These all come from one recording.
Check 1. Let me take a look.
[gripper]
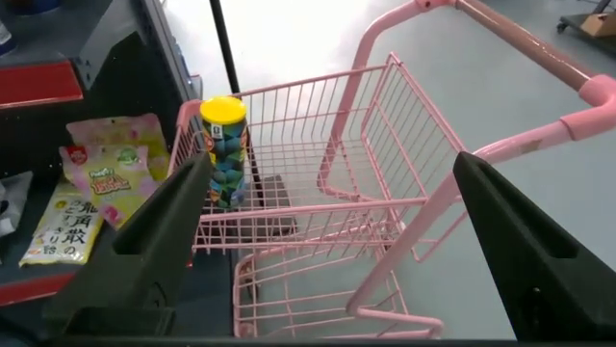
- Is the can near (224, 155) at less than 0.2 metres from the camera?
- No.
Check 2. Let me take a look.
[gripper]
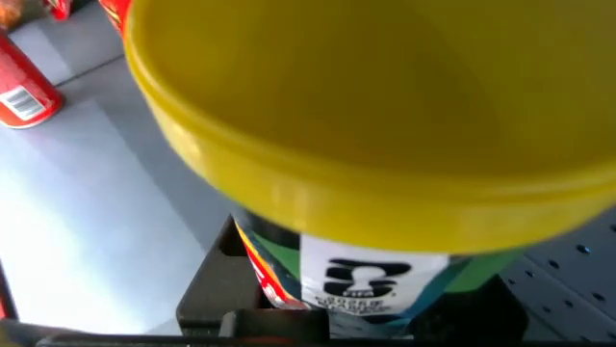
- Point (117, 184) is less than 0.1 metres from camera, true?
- No.
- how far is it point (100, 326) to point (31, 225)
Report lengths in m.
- ~0.13 metres.
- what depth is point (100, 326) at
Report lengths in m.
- ~0.24 metres.
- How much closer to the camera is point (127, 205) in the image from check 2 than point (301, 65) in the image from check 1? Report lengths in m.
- 1.94 metres.
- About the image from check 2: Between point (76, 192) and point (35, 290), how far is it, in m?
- ~0.09 metres.
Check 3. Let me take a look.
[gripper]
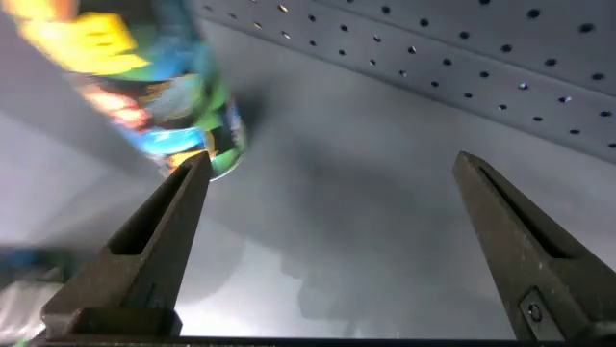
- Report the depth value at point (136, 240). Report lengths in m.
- ~0.08 metres.
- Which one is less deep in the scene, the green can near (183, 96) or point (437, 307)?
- The green can near (183, 96).
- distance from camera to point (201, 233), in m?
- ~0.21 metres.
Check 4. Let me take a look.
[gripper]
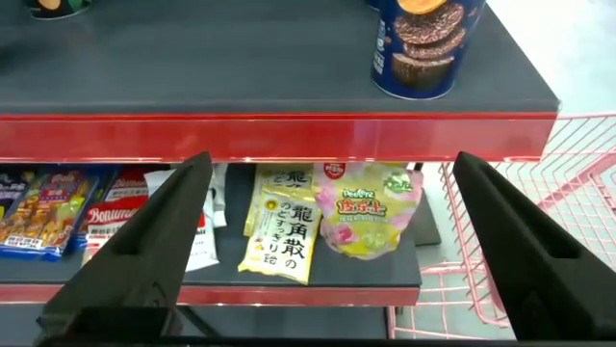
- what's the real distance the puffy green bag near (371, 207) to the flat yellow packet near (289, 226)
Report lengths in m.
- ~0.18 metres.
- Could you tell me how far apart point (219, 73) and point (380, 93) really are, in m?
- ~0.14 metres.
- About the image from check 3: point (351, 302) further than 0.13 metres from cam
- Yes.
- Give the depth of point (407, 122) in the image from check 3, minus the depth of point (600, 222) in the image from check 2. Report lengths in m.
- 0.08 metres.
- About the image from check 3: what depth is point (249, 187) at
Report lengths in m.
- ~0.22 metres.
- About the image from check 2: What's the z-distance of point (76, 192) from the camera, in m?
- ~0.31 metres.
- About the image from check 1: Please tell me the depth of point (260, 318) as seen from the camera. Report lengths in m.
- ~0.97 metres.
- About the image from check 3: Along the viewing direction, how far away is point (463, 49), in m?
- ~0.20 metres.
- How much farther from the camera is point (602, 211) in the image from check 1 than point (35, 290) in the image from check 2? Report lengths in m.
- 1.13 metres.
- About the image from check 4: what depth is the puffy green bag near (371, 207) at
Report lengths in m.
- ~0.51 metres.
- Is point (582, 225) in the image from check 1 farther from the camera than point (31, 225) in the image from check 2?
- Yes.
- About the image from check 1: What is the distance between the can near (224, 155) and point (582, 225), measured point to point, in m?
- ~1.57 metres.
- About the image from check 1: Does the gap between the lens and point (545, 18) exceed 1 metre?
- Yes.
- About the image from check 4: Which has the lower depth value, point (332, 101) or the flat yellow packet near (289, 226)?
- Point (332, 101).
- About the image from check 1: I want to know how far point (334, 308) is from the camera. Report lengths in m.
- ~1.01 metres.
